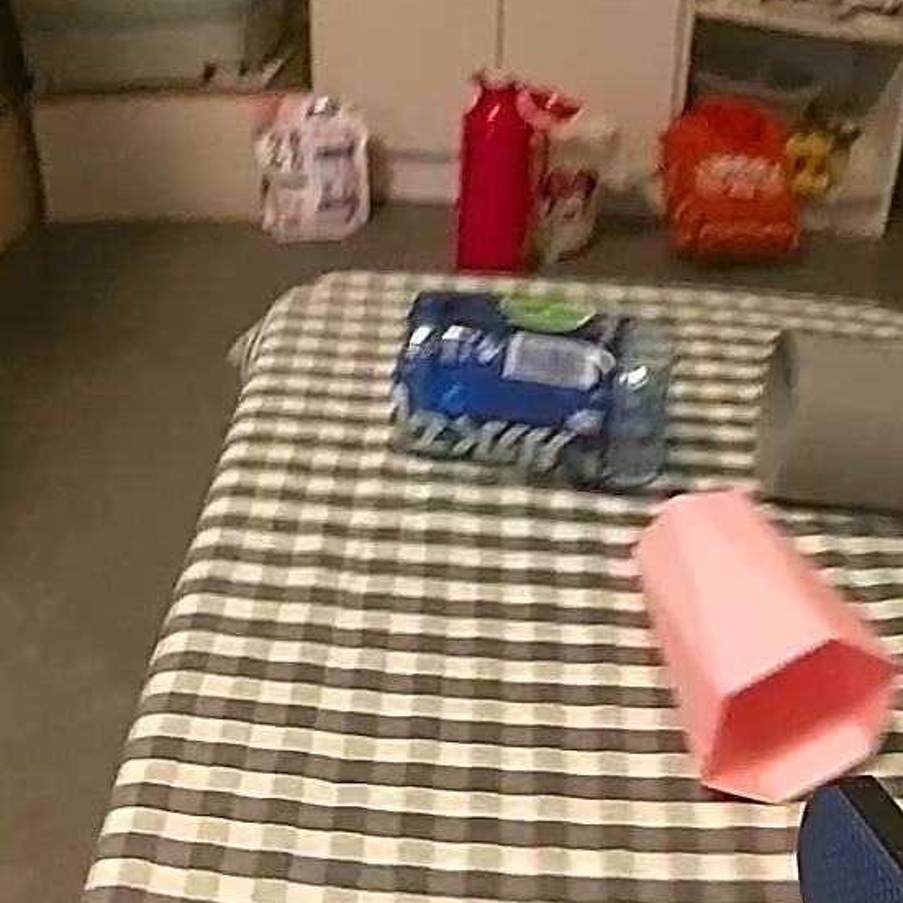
Q: Is the strip of image to the left of the pink hexagonal cup narrower than the strip to its right?
A: no
Q: Sweeping the pink hexagonal cup closer to the blue bottle pack: fingers go on which side of the pink hexagonal cup, left or right, in the camera view?
A: right
Q: With y pointing up, when moving the mouse from the blue bottle pack to the pink hexagonal cup, is the vertical offset negative or positive?
A: negative
Q: Suppose you tipped the photo onto its side so its top edge faced right. Which of the blue bottle pack or the pink hexagonal cup would sit nearer the right edge?
A: the blue bottle pack
